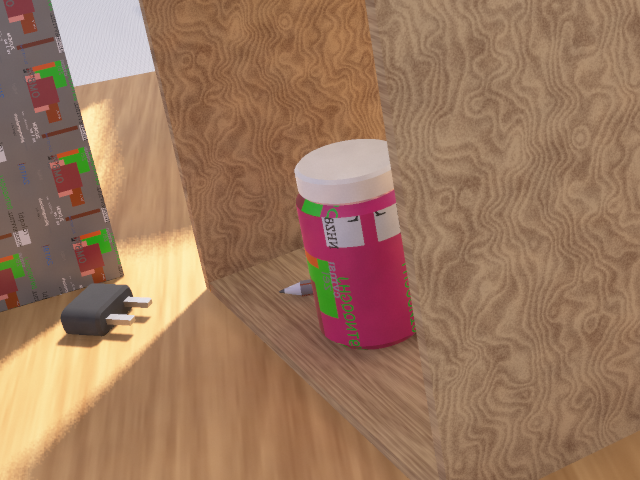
[request] Of the plug at column 101, row 309 and the jar at column 354, row 244, which is a longer way from the camera? Tell me briefly.
[reply] The plug, by depth.
[request] From the camera, how far is point column 486, row 236? Give it in centimetres. Tell me briefly.
[reply] 50.8 cm from the camera.
[request] closest to cam between point column 394, row 299 and point column 239, row 234? Tell me briefly.
[reply] Point column 394, row 299.
[request] For this photo, is point column 444, row 237 or point column 214, row 336 closer to the camera? Tell me briefly.
[reply] Pretty sure it's point column 444, row 237.
